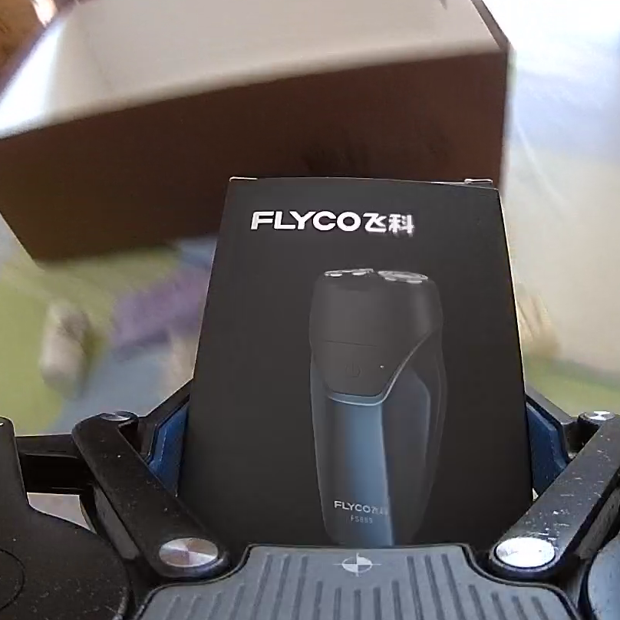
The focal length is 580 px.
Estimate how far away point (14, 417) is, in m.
0.30
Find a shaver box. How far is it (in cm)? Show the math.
Position in the image: (357, 363)
Opposite edges: (197, 364), (520, 359)
Apparent size = sqrt((520 - 197)^2 + (364 - 359)^2) = 323 px
True size ≈ 6.8 cm
Depth = focal length * true size / apparent size = 580 * 6.8 / 323 = 12.2 cm
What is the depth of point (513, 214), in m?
0.36
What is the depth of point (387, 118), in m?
0.31
